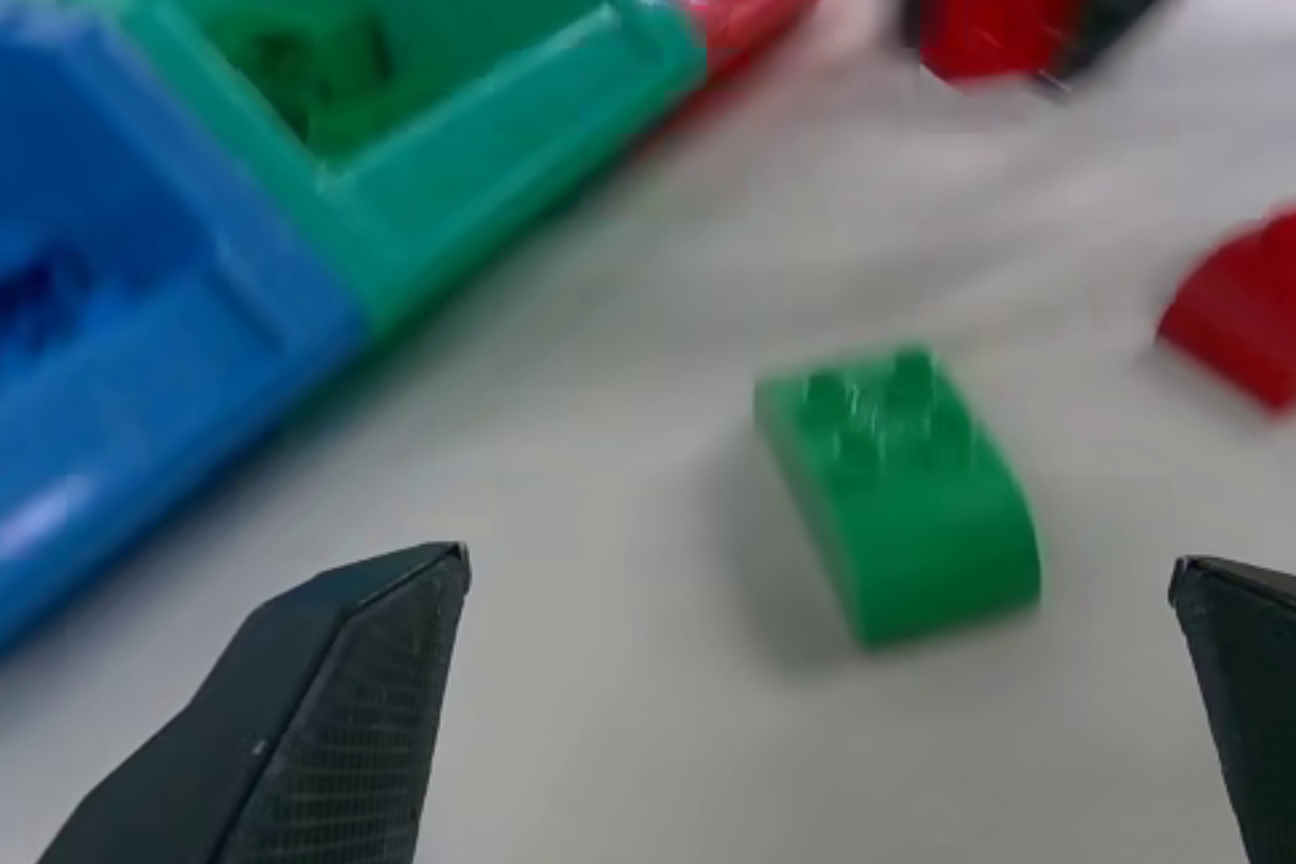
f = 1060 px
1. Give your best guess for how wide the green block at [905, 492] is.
3.2 centimeters
